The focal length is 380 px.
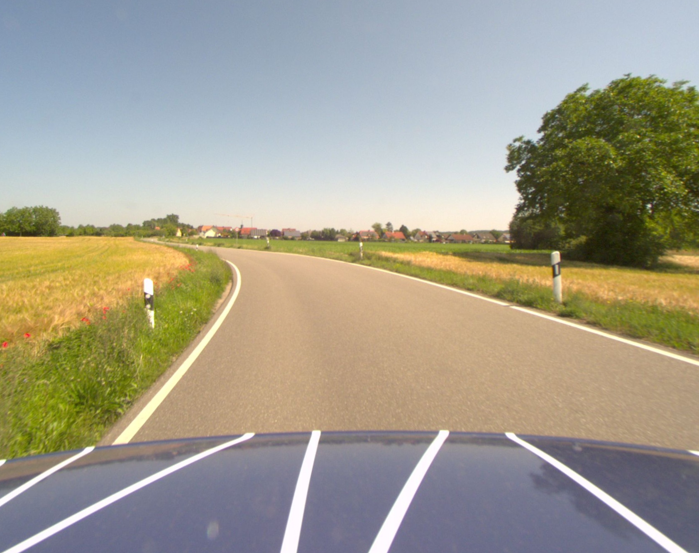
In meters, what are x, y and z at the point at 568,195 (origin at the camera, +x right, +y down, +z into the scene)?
(14.39, -5.47, 26.37)

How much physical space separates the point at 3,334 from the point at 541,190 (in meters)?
34.6

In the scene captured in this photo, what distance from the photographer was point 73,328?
22.1 feet

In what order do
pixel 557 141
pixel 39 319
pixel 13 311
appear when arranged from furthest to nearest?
pixel 557 141 > pixel 13 311 > pixel 39 319

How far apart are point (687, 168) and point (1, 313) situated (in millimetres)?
33233

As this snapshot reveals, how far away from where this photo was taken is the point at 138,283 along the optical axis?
475 inches

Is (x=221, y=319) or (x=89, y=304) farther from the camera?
(x=89, y=304)

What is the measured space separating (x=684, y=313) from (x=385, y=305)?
7817 millimetres

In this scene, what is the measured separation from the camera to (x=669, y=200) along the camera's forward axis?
3080 centimetres

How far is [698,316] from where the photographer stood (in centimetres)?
1002

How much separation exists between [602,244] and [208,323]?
34.0 meters

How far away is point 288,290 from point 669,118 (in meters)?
30.0

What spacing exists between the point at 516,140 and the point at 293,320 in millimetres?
35106

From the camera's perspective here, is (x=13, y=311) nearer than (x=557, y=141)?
Yes

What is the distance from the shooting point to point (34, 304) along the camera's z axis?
8903 mm

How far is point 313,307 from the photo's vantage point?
28.6ft

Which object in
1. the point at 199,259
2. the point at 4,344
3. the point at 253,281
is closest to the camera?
the point at 4,344

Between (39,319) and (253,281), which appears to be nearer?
(39,319)

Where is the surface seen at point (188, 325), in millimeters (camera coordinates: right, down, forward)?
(-2788, 832, 6301)

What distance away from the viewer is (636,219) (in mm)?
31207

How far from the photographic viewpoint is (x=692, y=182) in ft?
92.5

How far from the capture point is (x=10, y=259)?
24.1 metres

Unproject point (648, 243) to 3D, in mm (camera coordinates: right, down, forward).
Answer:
(22552, -2643, 30994)
